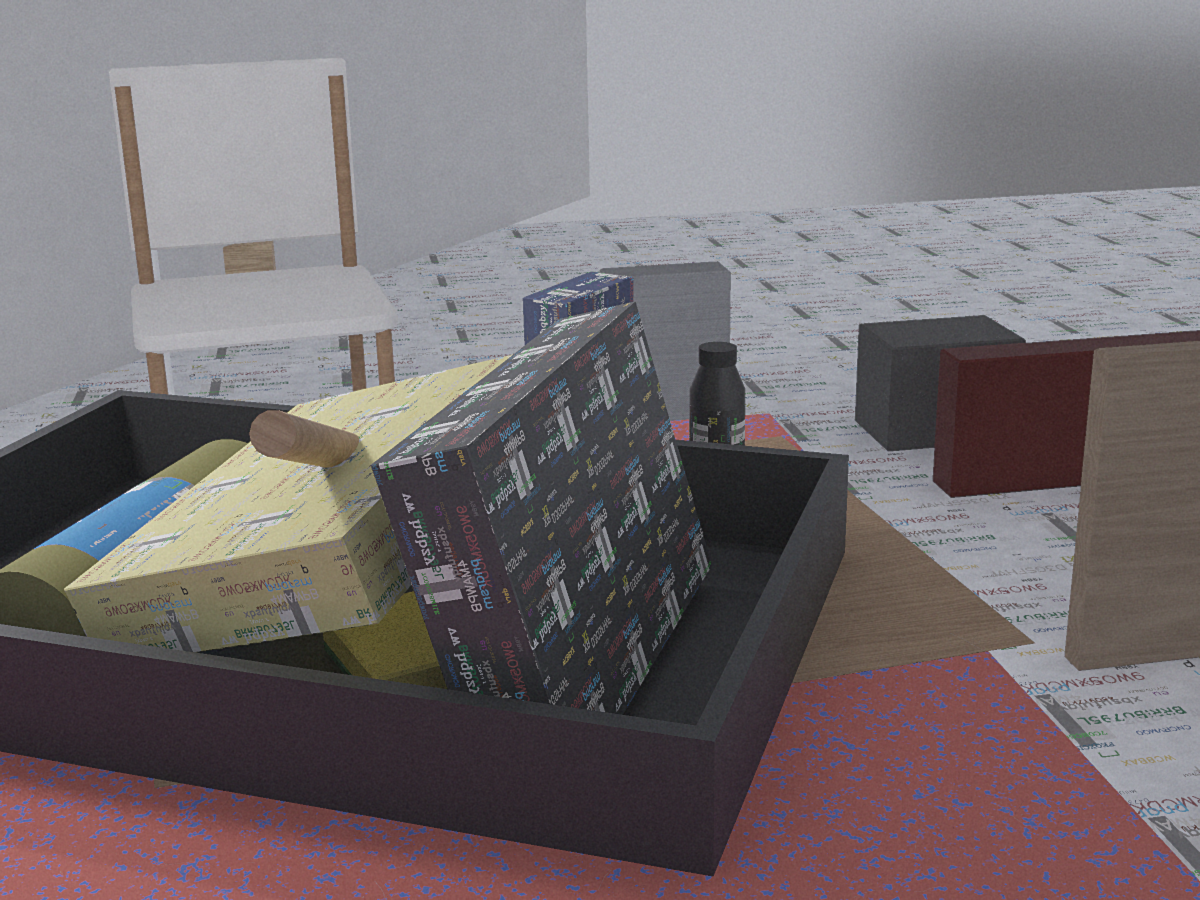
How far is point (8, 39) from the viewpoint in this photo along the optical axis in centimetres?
345.6

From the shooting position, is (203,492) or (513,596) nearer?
(513,596)

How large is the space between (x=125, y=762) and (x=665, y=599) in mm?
329

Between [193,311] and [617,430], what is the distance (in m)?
1.858

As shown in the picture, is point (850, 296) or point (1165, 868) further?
point (850, 296)

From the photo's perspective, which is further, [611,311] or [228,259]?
[228,259]

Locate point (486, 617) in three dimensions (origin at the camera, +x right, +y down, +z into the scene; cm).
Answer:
(-5.7, 8.4, 75.3)

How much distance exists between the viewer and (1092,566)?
2228 millimetres

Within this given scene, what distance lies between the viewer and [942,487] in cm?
298.4

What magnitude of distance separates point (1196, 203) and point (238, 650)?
5.433 metres

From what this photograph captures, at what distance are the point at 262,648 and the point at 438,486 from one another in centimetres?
28.0

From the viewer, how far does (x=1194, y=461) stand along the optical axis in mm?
2199

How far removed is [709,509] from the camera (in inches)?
43.10

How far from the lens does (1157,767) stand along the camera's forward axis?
80.15 inches

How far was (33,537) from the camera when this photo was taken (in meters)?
1.132

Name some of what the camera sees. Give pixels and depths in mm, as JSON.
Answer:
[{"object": "bottle", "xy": [717, 397], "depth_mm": 1174}]

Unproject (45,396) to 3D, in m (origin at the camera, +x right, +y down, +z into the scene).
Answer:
(-1.358, -0.131, 3.685)

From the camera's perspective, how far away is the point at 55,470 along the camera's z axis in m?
1.149
